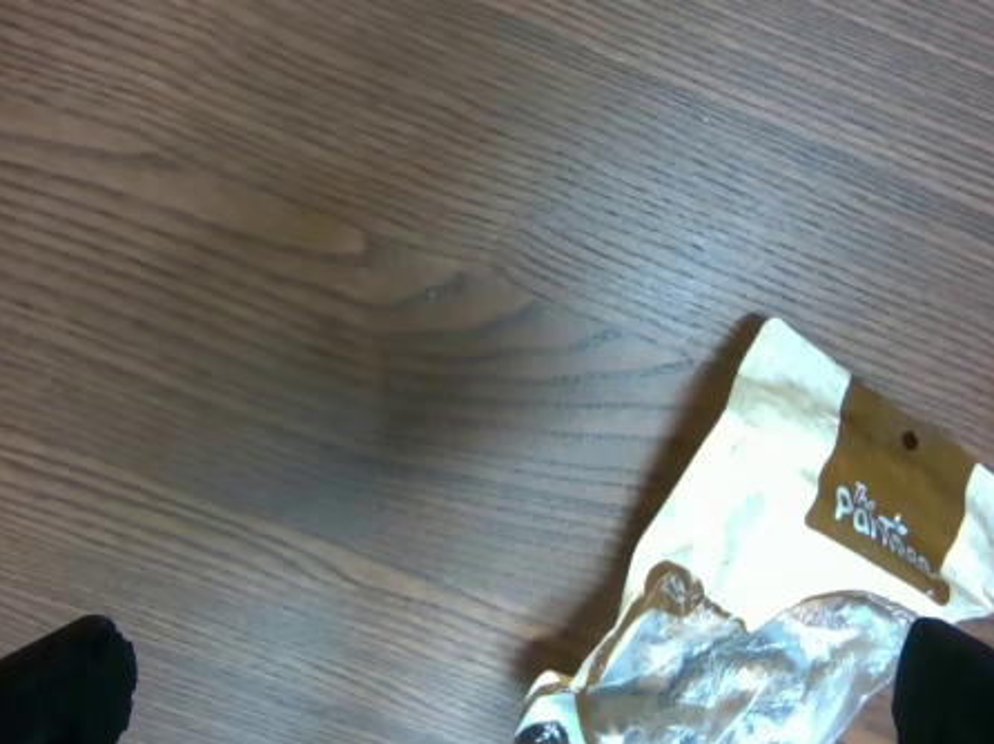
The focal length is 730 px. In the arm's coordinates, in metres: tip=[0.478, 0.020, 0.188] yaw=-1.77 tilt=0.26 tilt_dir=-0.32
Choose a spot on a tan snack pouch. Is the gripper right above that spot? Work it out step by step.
Tan snack pouch: pixel (854, 535)
Where the gripper would land: (483, 392)
Offset right in the picture ≈ 0.137 m
Offset up in the picture ≈ -0.046 m
Picture right, in the arm's axes = (cos(yaw), sin(yaw)) = (cos(-1.77), sin(-1.77)) = (-0.198, -0.980)
Picture up, in the arm's axes = (-sin(yaw), cos(yaw)) = (0.980, -0.198)
Move = offset right × picture right + offset up × picture up = 0.137 × (-0.198, -0.980) + (-0.046) × (0.980, -0.198) = (-0.072, -0.125) m
Target = tip + move = (0.478, 0.020) + (-0.072, -0.125) = (0.406, -0.105) m
Length of the move = √((-0.072)² + (-0.125)²) = 0.144 m
Lined up (within 0.02 m)? 0.144 ≥ 0.02, so no
